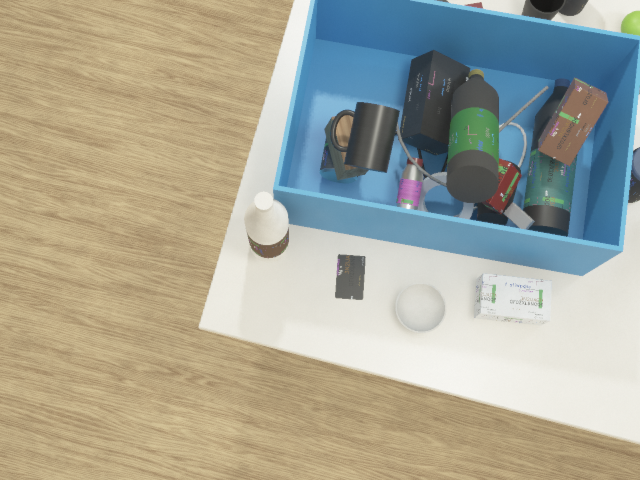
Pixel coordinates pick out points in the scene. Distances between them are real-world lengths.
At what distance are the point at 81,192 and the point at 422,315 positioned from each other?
1.377 m

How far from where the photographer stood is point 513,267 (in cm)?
170.8

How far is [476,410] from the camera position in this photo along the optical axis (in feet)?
8.363

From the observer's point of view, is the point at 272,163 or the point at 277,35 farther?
the point at 277,35

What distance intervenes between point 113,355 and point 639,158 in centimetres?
158.2

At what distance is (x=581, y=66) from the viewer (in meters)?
1.718

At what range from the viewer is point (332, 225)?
166.9 centimetres

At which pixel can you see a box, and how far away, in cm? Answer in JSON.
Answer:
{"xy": [430, 101], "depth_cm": 166.9}

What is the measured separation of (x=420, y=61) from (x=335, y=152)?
0.261 m

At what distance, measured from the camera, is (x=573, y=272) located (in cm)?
169.1

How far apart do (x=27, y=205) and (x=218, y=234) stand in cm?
58.0

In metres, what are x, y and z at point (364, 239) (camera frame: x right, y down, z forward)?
(0.086, -0.001, 1.714)

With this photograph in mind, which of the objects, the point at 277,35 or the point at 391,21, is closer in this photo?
the point at 391,21

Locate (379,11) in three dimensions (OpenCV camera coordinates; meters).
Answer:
(0.111, -0.425, 1.650)

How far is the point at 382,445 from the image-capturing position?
252.0 centimetres

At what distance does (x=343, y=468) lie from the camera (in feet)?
8.212

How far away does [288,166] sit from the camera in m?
1.672
